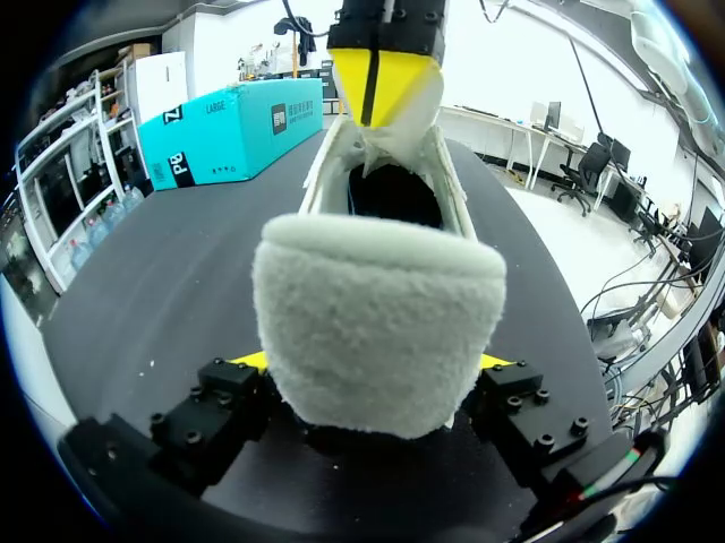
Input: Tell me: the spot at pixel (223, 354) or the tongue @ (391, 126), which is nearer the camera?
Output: tongue @ (391, 126)
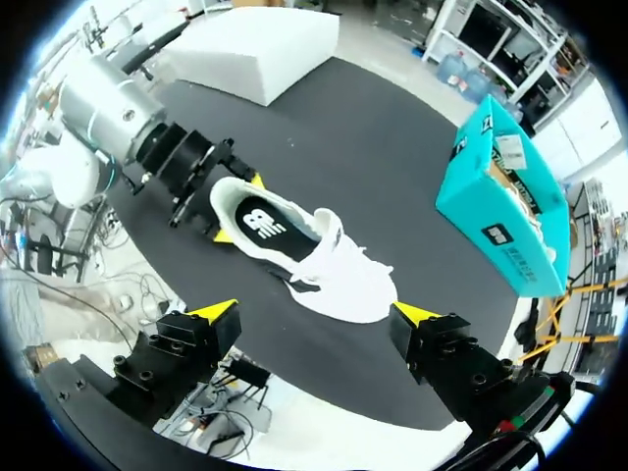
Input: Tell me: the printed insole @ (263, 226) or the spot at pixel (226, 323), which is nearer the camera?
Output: spot at pixel (226, 323)
